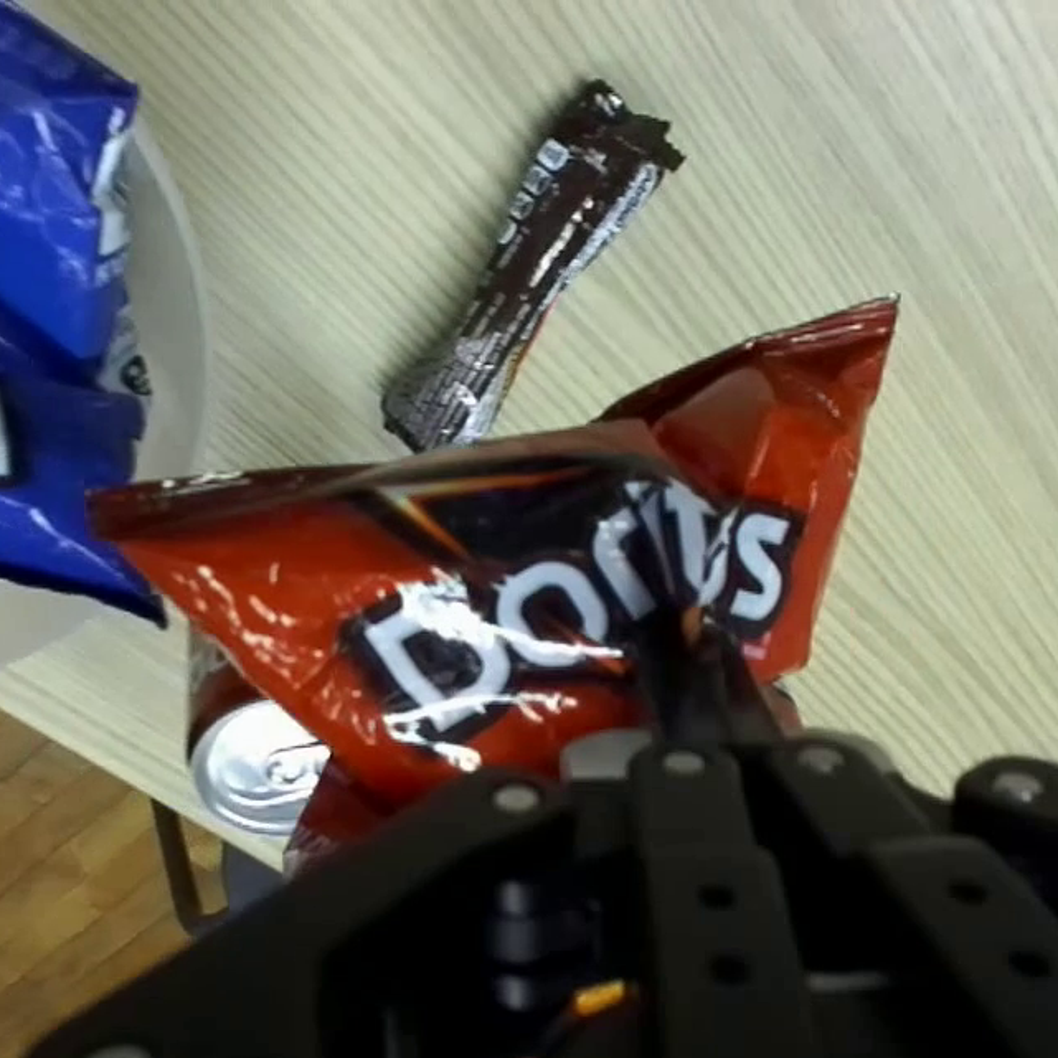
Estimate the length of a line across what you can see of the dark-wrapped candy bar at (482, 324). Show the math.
True size ~ 12.1 cm
Edges: (400, 438), (636, 114)
Apparent size = sqrt((636 - 400)**2 + (438 - 114)**2) = 401 px
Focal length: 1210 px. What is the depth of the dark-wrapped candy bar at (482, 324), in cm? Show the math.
Depth = focal length * true size / apparent size = 1210 * 12.1 / 401 = 36.5 cm
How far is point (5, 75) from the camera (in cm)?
23.3
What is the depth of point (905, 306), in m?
0.41
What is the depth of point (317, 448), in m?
0.41
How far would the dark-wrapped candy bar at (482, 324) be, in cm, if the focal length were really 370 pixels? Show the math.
Depth = focal length * true size / apparent size = 370 * 12.1 / 401 = 11.2 cm
